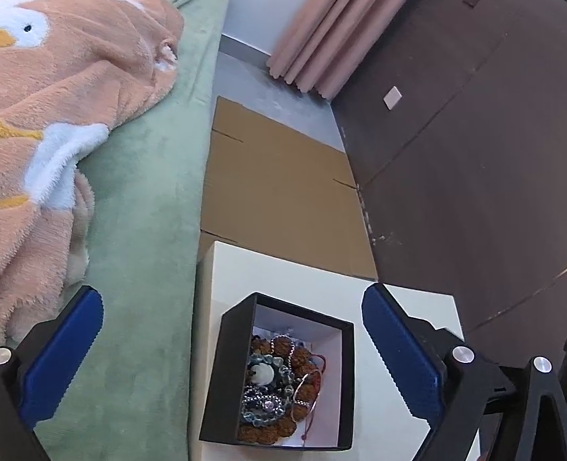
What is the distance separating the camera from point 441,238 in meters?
0.984

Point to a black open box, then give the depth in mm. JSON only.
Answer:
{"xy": [230, 365], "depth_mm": 225}

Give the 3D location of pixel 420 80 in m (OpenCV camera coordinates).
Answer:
(0.610, -0.611, 1.202)

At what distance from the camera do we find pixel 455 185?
3.198ft

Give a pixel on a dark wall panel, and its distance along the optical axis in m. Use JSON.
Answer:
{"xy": [494, 121], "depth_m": 0.862}

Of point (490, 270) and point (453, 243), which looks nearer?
point (490, 270)

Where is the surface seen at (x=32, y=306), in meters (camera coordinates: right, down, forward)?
(-0.163, 0.056, 0.166)

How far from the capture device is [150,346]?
0.237 meters

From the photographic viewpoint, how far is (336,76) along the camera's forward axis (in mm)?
1587

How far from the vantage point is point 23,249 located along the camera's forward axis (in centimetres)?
16.6

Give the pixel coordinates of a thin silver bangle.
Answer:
[307, 385]

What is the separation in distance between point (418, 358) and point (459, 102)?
121.5 centimetres

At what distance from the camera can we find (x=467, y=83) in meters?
0.976

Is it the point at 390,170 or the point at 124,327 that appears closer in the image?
the point at 124,327

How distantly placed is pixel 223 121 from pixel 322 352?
108.4 cm

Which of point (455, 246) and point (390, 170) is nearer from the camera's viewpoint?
point (455, 246)

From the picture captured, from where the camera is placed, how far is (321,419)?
256mm

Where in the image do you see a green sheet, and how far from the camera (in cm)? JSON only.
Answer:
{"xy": [135, 227], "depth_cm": 28.3}

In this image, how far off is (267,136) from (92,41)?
1.047 meters

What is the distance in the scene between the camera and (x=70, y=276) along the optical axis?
0.211 m

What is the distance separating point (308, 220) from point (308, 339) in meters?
0.851
